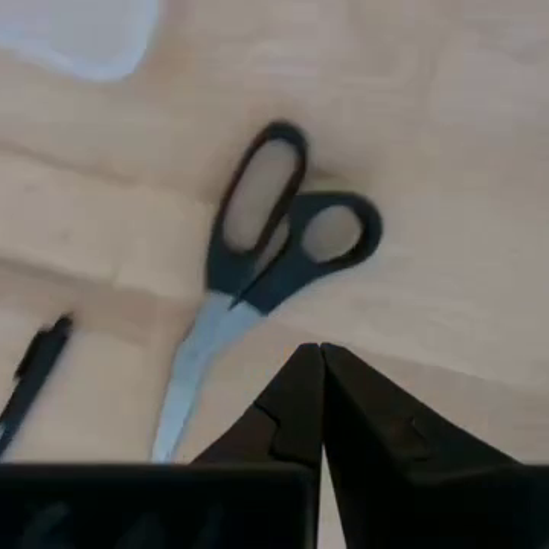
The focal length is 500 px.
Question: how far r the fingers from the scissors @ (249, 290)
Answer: 0.112 m

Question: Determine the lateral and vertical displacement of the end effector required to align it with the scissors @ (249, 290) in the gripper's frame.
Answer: left: 0.020 m, down: 0.027 m

